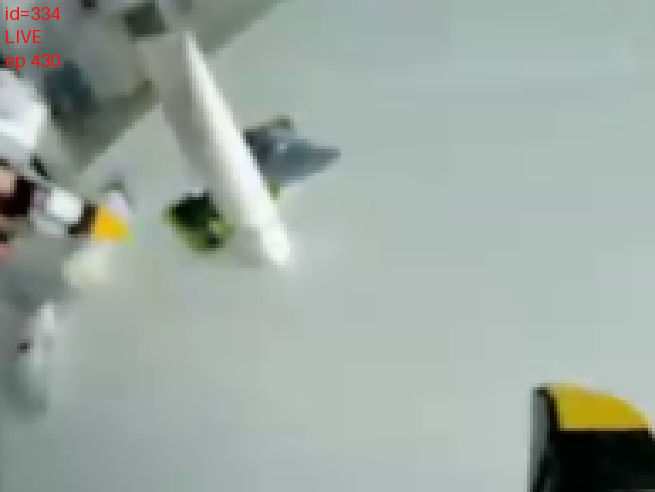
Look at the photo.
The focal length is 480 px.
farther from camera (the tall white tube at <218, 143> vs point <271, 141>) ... point <271, 141>
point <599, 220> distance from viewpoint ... 283 mm
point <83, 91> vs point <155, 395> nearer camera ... point <155, 395>
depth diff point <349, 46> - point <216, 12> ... -1969 mm
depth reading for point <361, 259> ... 338 mm
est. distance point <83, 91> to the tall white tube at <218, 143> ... 4080 mm
